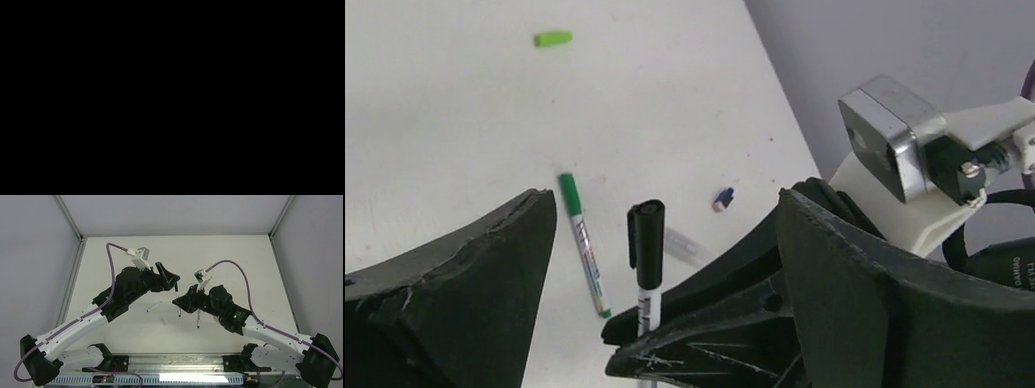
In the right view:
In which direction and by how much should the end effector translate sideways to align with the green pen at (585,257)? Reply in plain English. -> 7.6 centimeters left to line up with the green pen at (585,257).
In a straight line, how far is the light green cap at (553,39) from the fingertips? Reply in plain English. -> About 37.3 centimeters from the light green cap at (553,39).
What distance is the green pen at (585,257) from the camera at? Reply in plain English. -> I'd say 42.8 centimeters.
